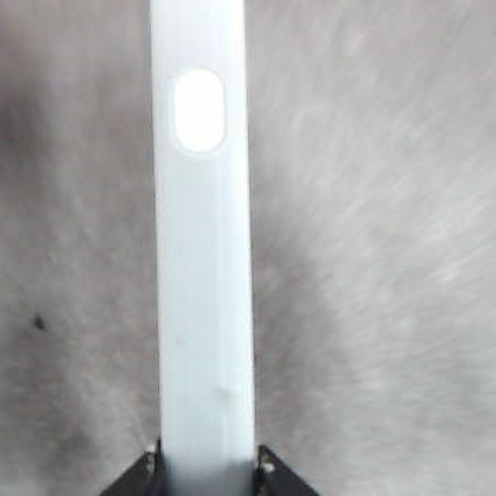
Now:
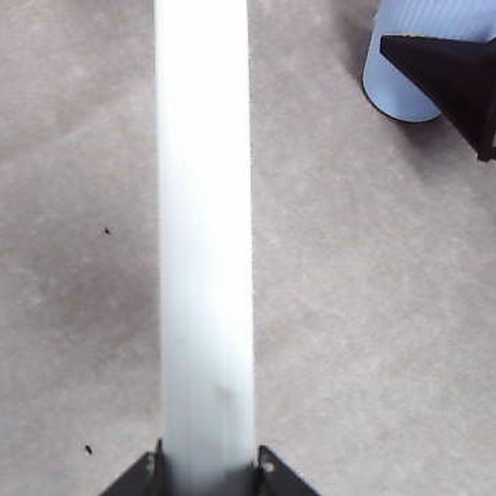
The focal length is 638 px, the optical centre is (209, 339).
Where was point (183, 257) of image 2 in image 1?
moved
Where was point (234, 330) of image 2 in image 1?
moved
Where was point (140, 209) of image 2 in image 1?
[115, 282]
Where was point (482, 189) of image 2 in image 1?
out of view
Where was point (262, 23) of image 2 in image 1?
out of view
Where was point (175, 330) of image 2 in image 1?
moved
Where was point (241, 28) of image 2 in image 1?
out of view
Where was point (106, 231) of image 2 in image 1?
[40, 323]
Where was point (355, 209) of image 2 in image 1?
out of view
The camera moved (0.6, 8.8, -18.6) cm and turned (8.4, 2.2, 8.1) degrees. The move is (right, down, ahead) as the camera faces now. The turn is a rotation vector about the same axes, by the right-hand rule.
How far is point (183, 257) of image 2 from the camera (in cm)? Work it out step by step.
Same point in image 1: it moved, so can't triangulate
Depth by eye ≈ 11.7 cm
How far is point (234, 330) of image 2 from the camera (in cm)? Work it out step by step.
Same point in image 1: it moved, so can't triangulate
Depth by eye ≈ 11.7 cm
